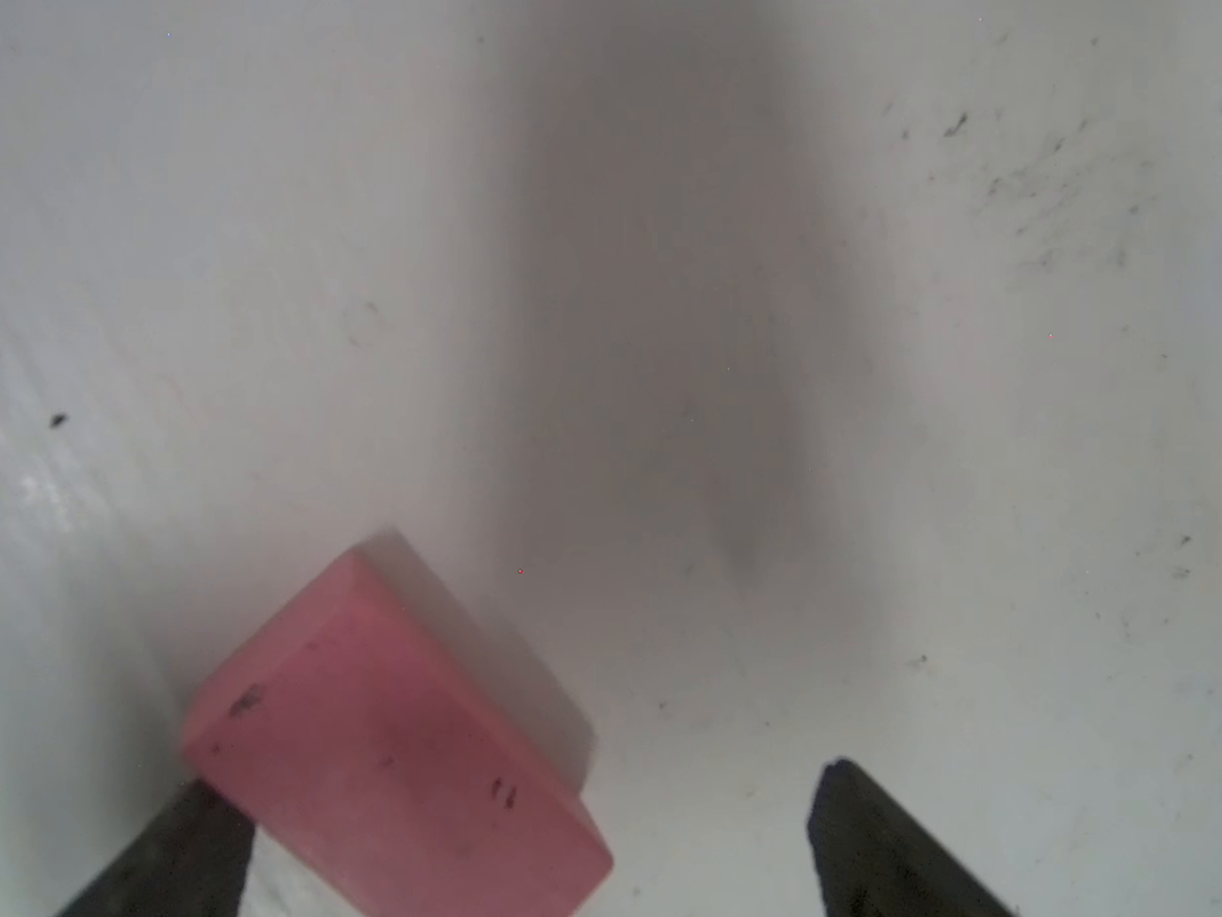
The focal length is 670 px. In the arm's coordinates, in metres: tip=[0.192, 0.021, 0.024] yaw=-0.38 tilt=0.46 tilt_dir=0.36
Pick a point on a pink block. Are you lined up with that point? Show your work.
Pink block: pixel (344, 731)
Spot straight below the gripper: (527, 792)
Offset right in the image ≈ -0.024 m
Offset up in the image ≈ 0.015 m
Image right, in the arm's axes = (cos(yaw), sin(yaw)) = (cos(-0.38), sin(-0.38)) = (0.929, -0.371)
Image up, in the arm's axes = (-sin(yaw), cos(yaw)) = (0.371, 0.929)
Move = offset right * image right + offset up * image up = -0.024 * (0.929, -0.371) + 0.015 * (0.371, 0.929) = (-0.017, 0.023) m
Goal = tip + move = (0.192, 0.021) + (-0.017, 0.023) = (0.175, 0.044) m
Length of the move = sqrt((-0.017)^2 + 0.023^2) = 0.029 m
Lined up (within 0.02 m)? 0.029 >= 0.02, so no
